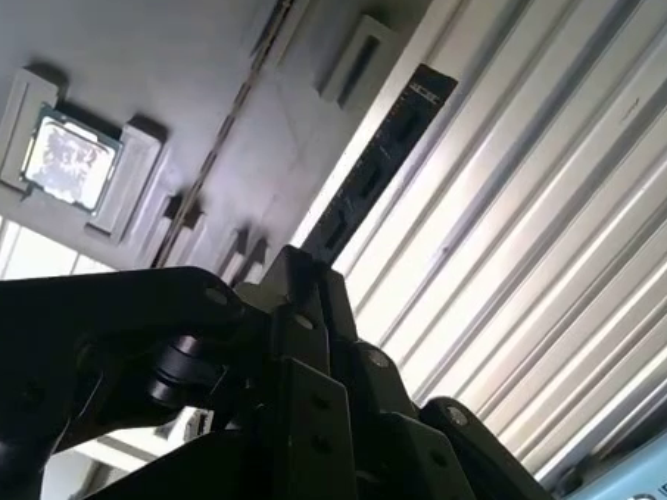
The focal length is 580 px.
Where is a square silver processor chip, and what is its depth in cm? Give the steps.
Pixel: (71, 159)
Edges: (31, 143), (109, 179)
Size in pixels = √((109 − 31)² + (179 − 143)²) = 86 px
Actual size ≈ 3.6 cm
Depth = focal length × actual size / size in pixels = 580 × 3.6 / 86 = 24.3 cm
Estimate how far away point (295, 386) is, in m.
0.091
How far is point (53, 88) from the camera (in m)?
0.240
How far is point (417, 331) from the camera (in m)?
0.314
